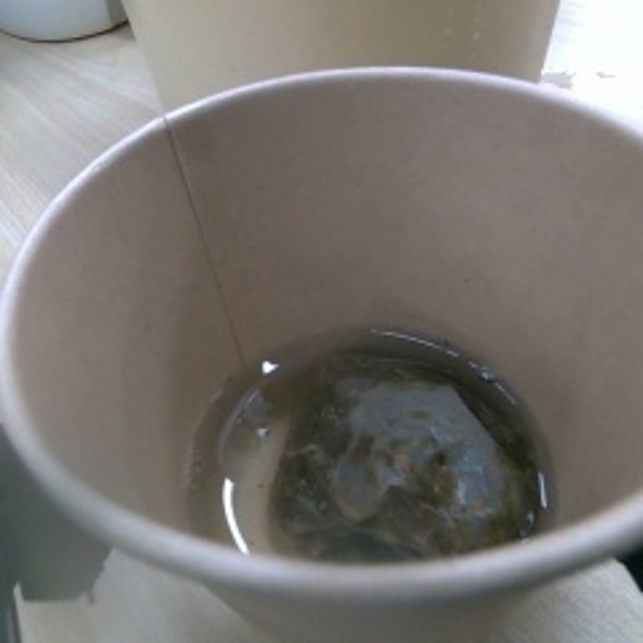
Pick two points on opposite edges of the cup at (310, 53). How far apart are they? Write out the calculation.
True size ≈ 12.6 cm
Opposite edges: (146, 53), (545, 53)
Size in pixels = 545 − 146 = 399 px
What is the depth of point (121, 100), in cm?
27.4
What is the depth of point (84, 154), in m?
0.24
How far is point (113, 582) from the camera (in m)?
0.12
